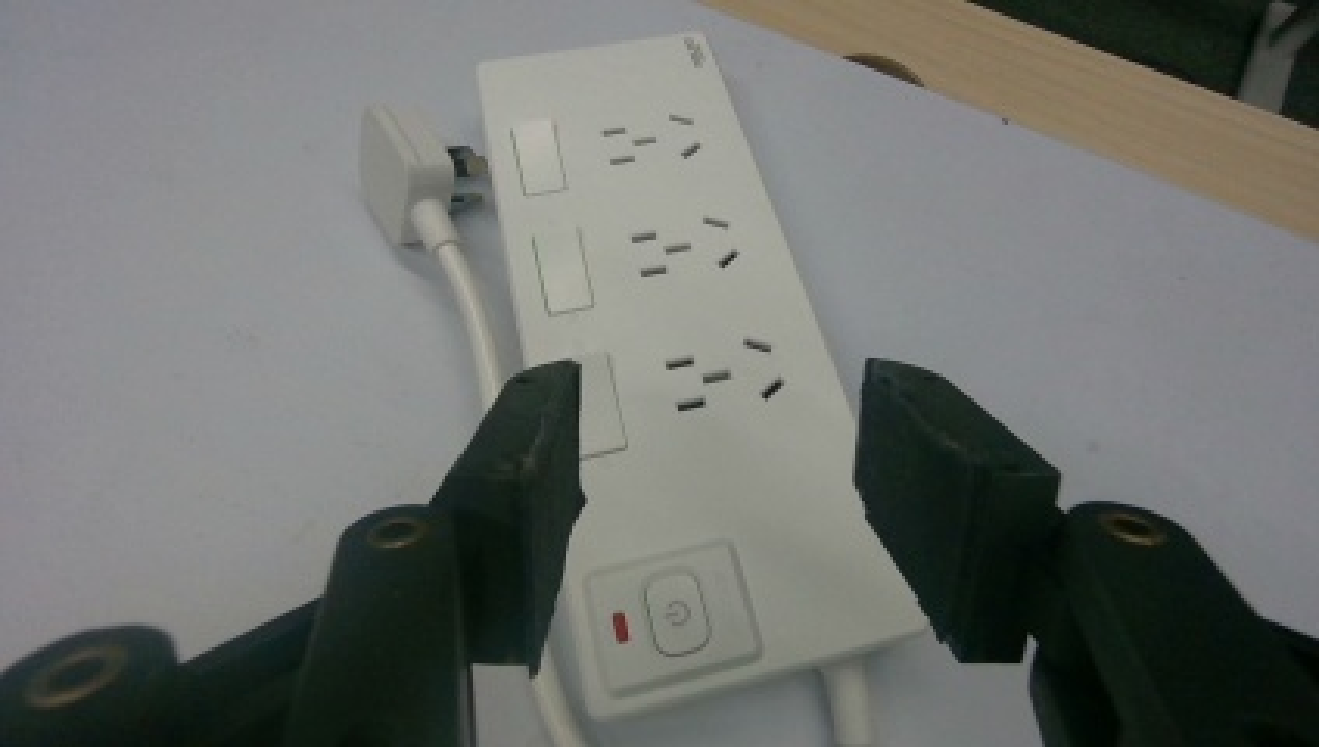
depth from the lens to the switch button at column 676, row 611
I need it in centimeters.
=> Approx. 16.0 centimeters.
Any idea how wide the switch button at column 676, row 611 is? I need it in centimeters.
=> Approx. 1.3 centimeters.
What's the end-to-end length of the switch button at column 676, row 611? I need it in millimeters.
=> Approx. 18 millimeters.
